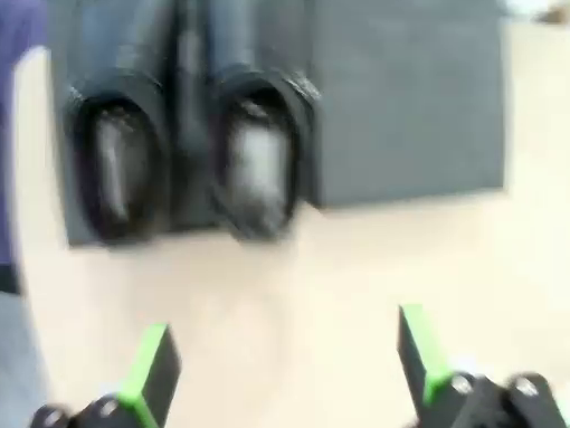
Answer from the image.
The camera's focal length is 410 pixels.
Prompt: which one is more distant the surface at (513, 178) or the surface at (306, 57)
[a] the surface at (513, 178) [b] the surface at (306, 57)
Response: [a]

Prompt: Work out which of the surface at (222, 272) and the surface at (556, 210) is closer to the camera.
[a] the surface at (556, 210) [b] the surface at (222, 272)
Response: [b]

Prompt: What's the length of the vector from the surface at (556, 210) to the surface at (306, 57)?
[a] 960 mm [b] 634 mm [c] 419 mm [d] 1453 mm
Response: [c]

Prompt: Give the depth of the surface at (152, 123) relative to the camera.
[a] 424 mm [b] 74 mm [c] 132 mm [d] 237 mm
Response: [d]

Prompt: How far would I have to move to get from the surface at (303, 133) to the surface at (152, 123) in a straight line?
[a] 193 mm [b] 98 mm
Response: [b]

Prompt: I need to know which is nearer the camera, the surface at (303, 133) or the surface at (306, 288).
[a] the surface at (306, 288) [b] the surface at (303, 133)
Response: [b]

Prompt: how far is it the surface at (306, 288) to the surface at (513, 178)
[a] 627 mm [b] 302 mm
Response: [b]

